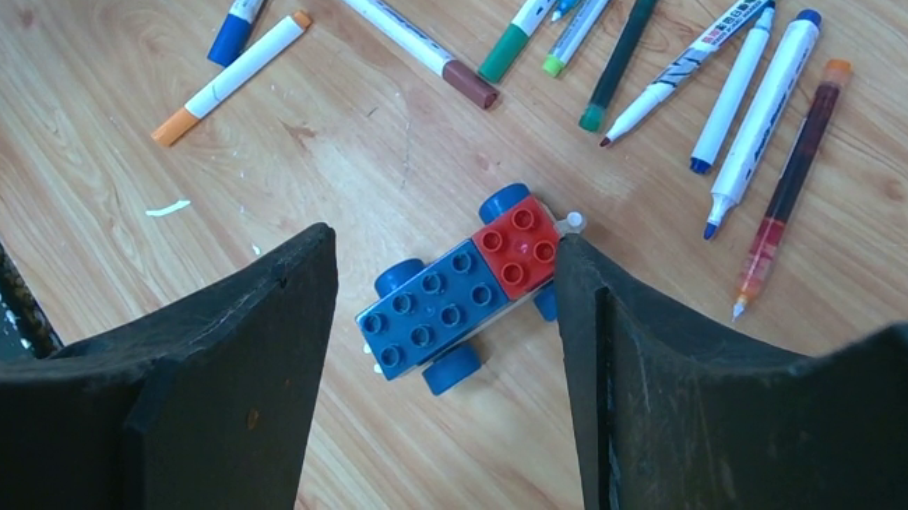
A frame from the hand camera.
how far is the blue cap located at (236, 28) off the gripper centerline, left or right? No need to be exact.
134 mm left

From the fingertips, how far forward (along the gripper axis) is the blue cap located at (236, 28)? No need to be exact.
215 mm

Is the white pen located at (801, 35) on the left or right of the gripper as seen in the photo?
right

Would the white pen located at (801, 35) remain out ahead of the end effector after it moves 73 mm forward? Reply YES or NO.
YES

